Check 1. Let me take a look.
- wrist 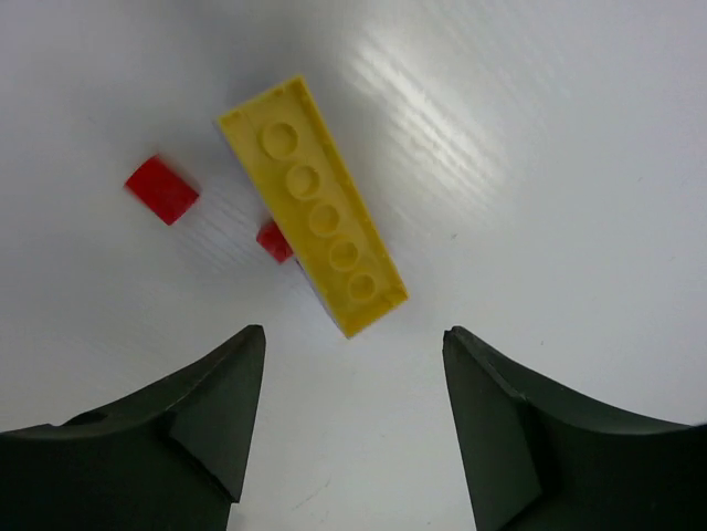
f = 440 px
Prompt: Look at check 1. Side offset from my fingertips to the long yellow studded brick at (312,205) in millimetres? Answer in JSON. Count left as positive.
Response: {"left_mm": 14}

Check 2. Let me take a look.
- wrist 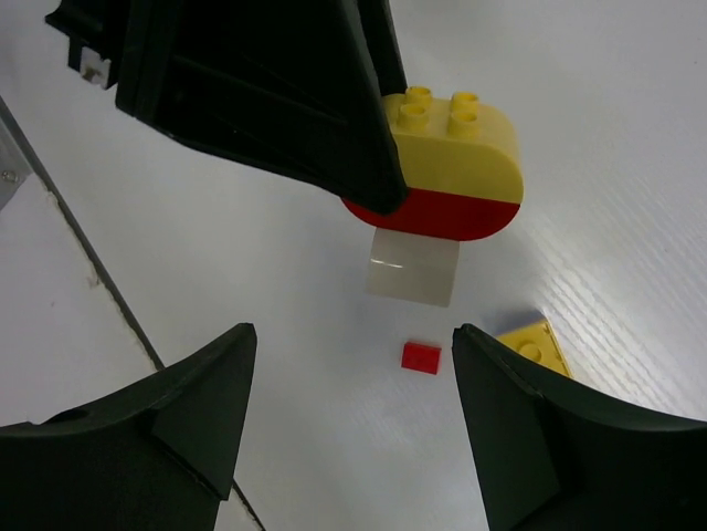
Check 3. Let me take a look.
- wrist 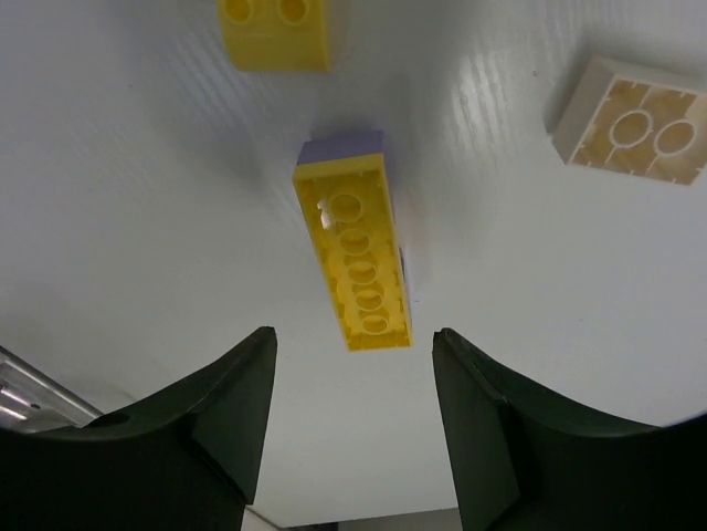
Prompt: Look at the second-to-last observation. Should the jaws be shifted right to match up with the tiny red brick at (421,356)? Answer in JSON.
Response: {"result": true}

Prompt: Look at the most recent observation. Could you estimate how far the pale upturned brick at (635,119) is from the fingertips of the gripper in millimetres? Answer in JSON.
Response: {"result_mm": 116}

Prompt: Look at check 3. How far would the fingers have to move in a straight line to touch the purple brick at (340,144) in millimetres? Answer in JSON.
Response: {"result_mm": 71}

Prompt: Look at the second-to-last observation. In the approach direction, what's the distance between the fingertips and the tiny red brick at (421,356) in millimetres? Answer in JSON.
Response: {"result_mm": 62}

